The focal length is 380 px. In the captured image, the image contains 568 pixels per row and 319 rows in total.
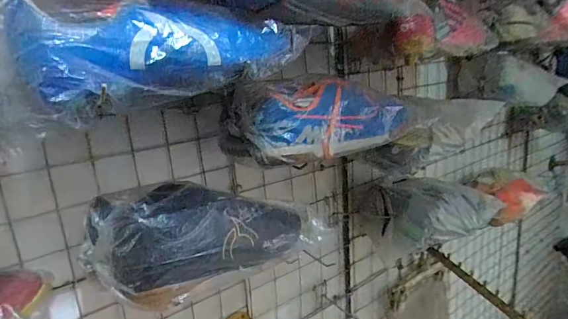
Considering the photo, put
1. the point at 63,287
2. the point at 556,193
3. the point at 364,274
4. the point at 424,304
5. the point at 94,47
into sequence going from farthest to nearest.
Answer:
1. the point at 556,193
2. the point at 424,304
3. the point at 364,274
4. the point at 63,287
5. the point at 94,47

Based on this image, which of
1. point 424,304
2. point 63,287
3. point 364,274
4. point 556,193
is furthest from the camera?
point 556,193

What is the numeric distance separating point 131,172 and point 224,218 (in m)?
0.176

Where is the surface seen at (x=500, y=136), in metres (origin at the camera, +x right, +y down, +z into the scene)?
(0.662, -0.070, 1.154)

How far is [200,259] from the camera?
1.261ft

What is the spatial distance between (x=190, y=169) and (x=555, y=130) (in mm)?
1172

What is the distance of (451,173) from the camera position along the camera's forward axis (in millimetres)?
1030

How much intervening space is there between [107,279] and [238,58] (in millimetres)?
254

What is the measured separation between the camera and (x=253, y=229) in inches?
17.10

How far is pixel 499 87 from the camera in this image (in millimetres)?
820

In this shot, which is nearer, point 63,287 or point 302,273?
point 63,287

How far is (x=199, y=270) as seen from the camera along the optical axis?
0.387 m

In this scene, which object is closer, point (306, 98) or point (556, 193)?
point (306, 98)

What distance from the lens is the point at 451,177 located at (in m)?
1.011

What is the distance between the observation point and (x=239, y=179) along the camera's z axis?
0.613 metres

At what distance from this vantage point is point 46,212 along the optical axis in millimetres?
455

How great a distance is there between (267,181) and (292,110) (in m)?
0.235

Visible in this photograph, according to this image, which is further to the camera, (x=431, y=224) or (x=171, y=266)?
(x=431, y=224)

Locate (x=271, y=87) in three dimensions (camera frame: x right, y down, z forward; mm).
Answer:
(-15, -89, 461)

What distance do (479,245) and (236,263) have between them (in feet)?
3.546

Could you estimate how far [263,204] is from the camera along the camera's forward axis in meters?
0.456

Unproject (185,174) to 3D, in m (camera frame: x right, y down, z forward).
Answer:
(-0.148, 0.022, 0.566)

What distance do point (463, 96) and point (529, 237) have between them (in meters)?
0.983
